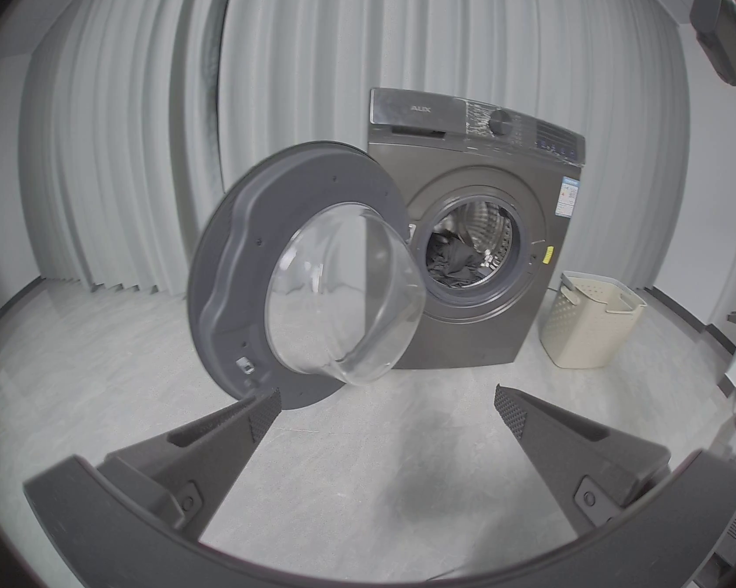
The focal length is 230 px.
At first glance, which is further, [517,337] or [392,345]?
[517,337]

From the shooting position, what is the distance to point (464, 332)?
0.699 metres

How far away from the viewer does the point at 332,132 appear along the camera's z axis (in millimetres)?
874

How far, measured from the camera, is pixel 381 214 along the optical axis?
0.383 meters

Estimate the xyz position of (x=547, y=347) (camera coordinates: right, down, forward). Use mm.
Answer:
(795, 254, 838)

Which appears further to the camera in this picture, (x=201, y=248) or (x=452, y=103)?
(x=452, y=103)

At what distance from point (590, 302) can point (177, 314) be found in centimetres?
186.3

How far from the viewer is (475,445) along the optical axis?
55.4cm

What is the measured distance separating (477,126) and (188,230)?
1.276 meters

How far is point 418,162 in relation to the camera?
0.449 m

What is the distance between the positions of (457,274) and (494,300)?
14.7 centimetres

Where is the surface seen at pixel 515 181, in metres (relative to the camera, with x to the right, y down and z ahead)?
(0.362, -0.275, 0.456)

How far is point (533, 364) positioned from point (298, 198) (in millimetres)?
1029

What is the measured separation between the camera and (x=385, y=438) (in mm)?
593

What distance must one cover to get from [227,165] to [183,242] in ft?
1.391

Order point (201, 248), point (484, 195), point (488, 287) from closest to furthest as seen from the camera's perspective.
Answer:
point (201, 248), point (484, 195), point (488, 287)

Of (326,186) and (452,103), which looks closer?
(326,186)

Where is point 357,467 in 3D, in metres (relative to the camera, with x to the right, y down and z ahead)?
(-0.033, 0.458, 0.519)

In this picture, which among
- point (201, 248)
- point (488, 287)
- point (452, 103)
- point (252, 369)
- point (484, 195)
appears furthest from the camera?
point (488, 287)

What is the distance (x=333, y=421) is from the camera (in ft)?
2.095

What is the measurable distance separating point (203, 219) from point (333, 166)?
43.11 inches

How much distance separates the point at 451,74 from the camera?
2.203 feet

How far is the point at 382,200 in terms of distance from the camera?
1.221 ft
